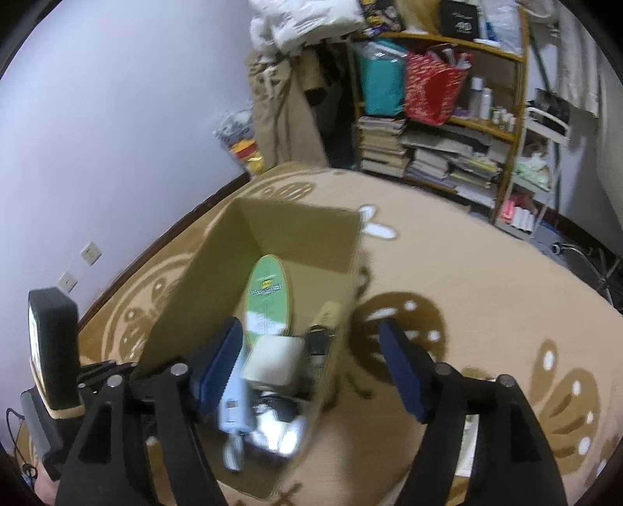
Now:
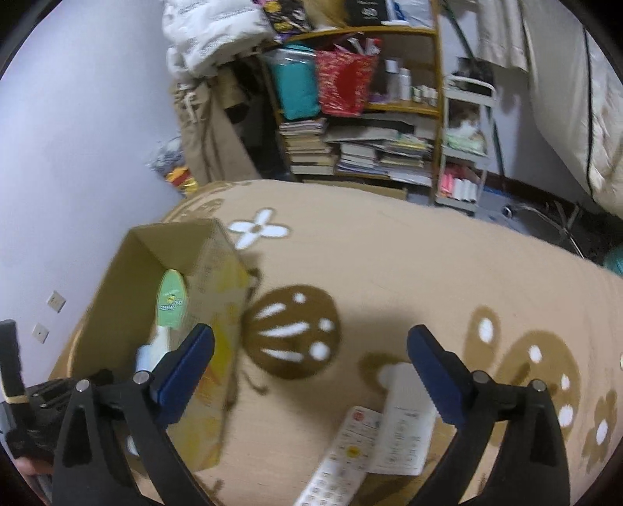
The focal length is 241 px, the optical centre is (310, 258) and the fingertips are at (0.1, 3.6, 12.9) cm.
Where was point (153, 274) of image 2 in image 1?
[247, 253]
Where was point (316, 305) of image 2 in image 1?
[425, 315]
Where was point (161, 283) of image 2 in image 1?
[255, 265]
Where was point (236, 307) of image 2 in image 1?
[347, 305]
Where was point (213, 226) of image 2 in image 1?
[358, 220]
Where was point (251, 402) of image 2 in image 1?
[352, 405]
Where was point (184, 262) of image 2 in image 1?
[290, 248]
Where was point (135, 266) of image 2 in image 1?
[230, 242]
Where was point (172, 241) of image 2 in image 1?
[282, 223]
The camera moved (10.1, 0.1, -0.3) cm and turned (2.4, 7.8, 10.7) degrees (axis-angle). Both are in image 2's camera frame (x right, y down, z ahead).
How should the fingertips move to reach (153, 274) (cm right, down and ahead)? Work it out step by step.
Match in image 1: (247, 253)
Lens distortion: too large to triangulate
Depth by eye ≈ 28.0 cm
Right of the camera ≈ -21.5 cm
Down from the camera ≈ 2.2 cm
Offset = (right, down, depth) − fingertips = (-21.5, 2.2, 28.0) − (0.1, 3.6, 12.9) = (-21.6, -1.4, 15.1) cm
Between the fingers? no
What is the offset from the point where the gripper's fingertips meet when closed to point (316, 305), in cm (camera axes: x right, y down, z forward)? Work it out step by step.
Match in image 1: (425, 315)
Lens distortion: too large to triangulate
Depth by eye ≈ 26.4 cm
Right of the camera = (x − centre x) × depth ÷ focal length = (316 − 310) × 26.4 ÷ 241 = 0.7 cm
Down from the camera = (y − centre y) × depth ÷ focal length = (305 − 258) × 26.4 ÷ 241 = 5.1 cm
Offset = (right, down, depth) − fingertips = (0.7, 5.1, 26.4) − (0.1, 3.6, 12.9) = (0.6, 1.5, 13.5) cm
Between the fingers? no
